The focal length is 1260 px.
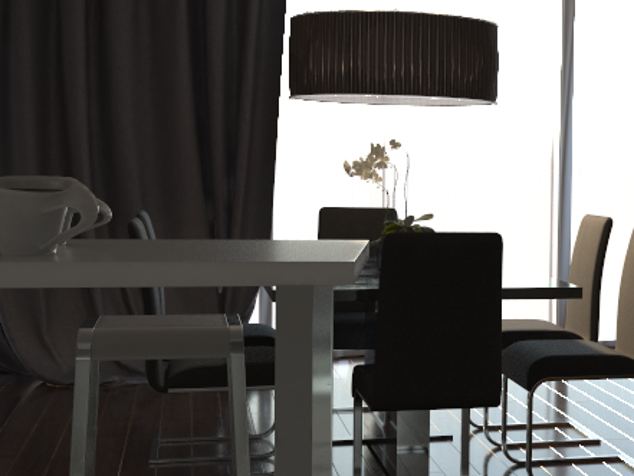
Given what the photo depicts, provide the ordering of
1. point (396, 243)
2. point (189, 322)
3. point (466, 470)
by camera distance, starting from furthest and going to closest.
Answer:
point (466, 470) > point (396, 243) > point (189, 322)

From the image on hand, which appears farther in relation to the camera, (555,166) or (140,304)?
(555,166)

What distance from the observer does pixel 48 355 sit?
277 inches

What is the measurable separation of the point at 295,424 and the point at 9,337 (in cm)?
507

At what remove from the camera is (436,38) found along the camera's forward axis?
4.57 metres

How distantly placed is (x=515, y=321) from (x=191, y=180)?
97.8 inches

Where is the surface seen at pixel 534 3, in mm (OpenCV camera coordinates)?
(1341, -1470, 7829)

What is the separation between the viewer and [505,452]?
16.1 ft

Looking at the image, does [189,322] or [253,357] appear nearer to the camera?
[189,322]

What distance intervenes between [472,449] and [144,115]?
305 centimetres

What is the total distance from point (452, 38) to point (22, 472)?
2.27 m

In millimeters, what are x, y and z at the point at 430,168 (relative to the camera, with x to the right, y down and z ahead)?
(691, -425, 7810)

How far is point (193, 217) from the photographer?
24.2 feet

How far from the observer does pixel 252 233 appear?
7.51 m

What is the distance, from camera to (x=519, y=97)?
7.86 meters

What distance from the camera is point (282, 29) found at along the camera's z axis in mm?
7377

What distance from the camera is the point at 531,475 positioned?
178 inches

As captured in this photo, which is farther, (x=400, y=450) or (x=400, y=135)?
(x=400, y=135)

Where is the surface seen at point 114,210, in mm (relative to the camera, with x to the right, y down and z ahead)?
(-1075, -149, 7287)

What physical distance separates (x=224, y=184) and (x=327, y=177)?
634 mm

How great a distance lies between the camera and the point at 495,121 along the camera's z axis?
789cm

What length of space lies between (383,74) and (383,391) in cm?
122

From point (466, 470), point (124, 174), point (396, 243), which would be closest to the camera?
point (396, 243)
